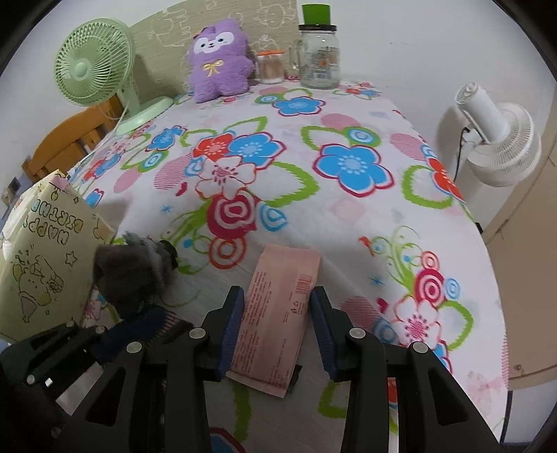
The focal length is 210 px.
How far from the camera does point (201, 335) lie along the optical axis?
0.074 metres

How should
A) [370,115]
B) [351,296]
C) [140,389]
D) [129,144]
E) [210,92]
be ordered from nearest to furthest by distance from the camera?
[140,389] < [351,296] < [370,115] < [129,144] < [210,92]

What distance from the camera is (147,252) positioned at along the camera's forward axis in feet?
0.418

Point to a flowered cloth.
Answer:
[314, 216]

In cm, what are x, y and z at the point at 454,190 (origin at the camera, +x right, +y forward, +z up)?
(19.1, 16.8, 5.2)

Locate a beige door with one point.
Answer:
[542, 196]

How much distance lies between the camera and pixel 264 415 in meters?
0.091

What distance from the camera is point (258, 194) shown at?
18.4 centimetres

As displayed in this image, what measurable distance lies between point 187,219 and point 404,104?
63.1 cm

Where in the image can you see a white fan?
(501, 139)

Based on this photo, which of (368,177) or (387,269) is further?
(368,177)

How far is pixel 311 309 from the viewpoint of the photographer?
110 mm

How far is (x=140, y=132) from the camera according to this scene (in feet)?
1.119

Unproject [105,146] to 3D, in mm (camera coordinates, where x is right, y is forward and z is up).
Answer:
(-413, 357, 222)

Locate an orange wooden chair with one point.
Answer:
(69, 139)

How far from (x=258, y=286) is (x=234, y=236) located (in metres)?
0.049

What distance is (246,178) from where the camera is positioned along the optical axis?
198 mm

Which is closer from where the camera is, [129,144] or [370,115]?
[370,115]

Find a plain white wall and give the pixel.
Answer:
(401, 42)

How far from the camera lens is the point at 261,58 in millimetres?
328

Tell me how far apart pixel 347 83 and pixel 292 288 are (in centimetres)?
46.4

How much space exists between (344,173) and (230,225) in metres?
0.115
